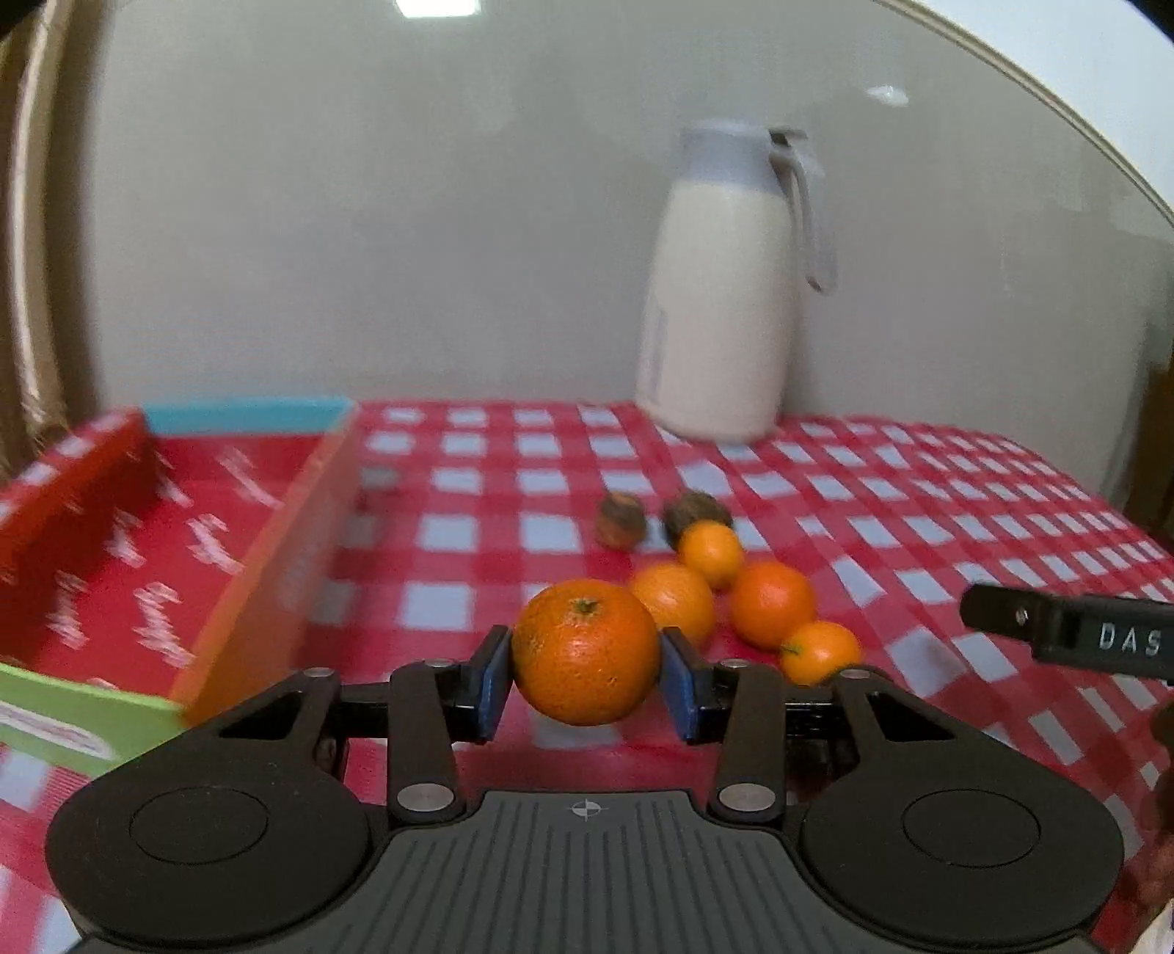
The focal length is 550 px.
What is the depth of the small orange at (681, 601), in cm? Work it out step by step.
Actual span ≈ 3.7 cm
Edge pixels: (633, 577), (715, 618)
Span in pixels = √((715 − 633)² + (618 − 577)²) = 92 px
Depth = focal length × actual span / span in pixels = 550 × 3.7 / 92 = 22.1 cm
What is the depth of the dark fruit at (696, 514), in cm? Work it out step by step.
Actual span ≈ 3.5 cm
Edge pixels: (664, 527), (721, 504)
Span in pixels = √((721 − 664)² + (527 − 504)²) = 61 px
Depth = focal length × actual span / span in pixels = 550 × 3.5 / 61 = 31.6 cm
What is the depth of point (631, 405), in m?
0.489
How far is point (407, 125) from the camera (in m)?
0.400
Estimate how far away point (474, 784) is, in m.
0.161
